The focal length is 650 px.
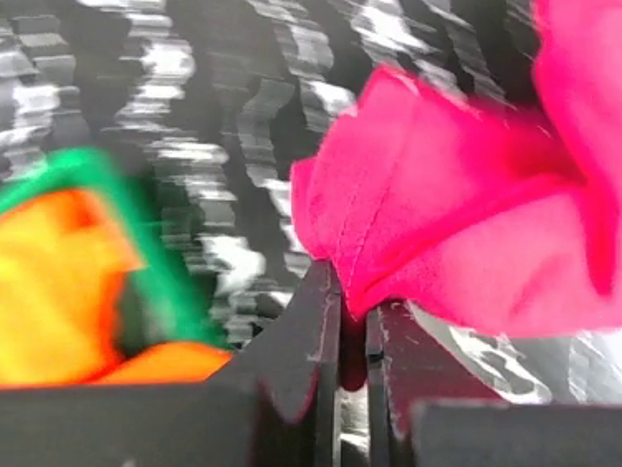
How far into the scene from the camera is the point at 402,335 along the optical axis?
0.096 meters

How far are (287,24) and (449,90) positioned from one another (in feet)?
0.393

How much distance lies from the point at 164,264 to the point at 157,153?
7.9 centimetres

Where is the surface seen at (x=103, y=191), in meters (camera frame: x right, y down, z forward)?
(-0.135, -0.028, 0.433)

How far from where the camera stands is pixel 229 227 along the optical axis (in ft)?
1.478

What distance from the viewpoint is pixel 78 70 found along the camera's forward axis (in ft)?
1.553

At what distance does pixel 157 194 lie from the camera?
0.462 m

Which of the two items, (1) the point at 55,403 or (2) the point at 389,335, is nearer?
(1) the point at 55,403

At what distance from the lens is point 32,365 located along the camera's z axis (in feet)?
1.347

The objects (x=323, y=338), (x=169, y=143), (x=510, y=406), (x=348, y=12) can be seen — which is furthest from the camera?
(x=169, y=143)

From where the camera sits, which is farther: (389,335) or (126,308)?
(126,308)

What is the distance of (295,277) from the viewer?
44.1cm

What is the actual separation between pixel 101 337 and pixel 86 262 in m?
0.049

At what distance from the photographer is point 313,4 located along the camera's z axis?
430 mm

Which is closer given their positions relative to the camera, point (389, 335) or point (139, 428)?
point (139, 428)

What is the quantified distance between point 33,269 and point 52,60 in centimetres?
16.2

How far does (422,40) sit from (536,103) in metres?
0.085

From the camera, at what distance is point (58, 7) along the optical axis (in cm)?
47.6

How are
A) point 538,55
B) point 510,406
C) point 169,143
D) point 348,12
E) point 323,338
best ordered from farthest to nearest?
point 169,143 > point 348,12 > point 538,55 > point 323,338 > point 510,406

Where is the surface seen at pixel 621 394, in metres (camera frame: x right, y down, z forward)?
(0.194, 0.101, 0.393)

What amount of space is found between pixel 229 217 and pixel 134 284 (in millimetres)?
76

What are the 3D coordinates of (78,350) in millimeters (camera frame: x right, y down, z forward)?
(-142, 71, 416)

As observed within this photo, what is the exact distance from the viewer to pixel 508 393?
409 millimetres
